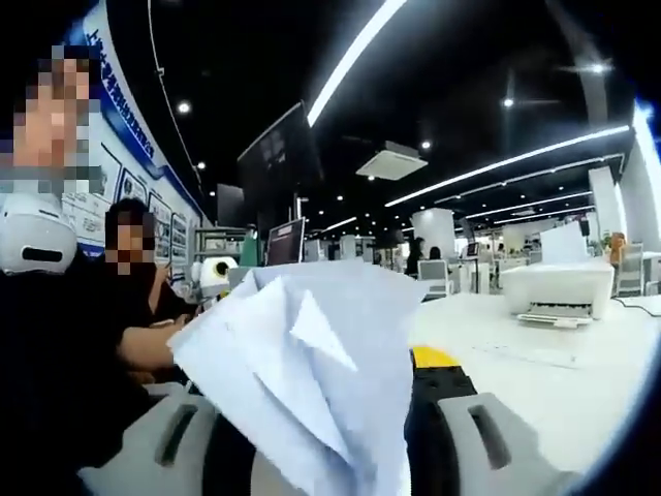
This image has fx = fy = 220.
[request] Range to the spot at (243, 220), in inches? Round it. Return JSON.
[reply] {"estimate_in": 66}
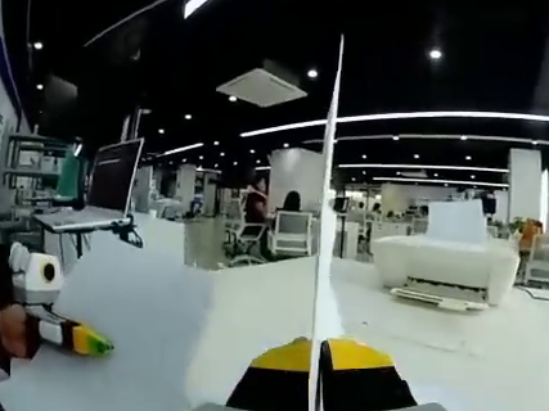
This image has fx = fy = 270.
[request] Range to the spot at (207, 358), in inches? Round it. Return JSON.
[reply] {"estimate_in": 13}
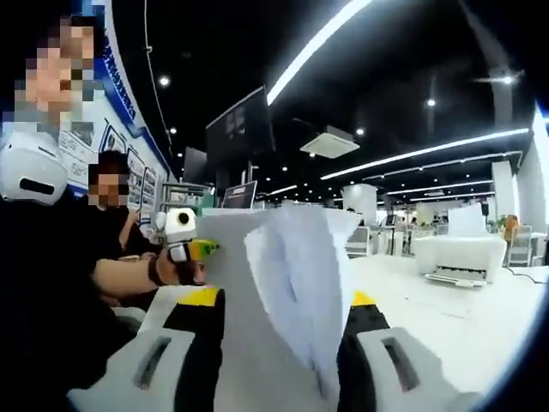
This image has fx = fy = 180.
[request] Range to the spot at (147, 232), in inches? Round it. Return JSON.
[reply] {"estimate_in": 120}
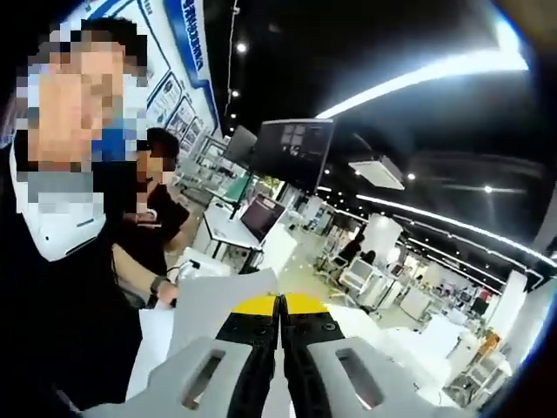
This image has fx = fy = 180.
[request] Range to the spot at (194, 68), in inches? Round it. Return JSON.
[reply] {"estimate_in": 69}
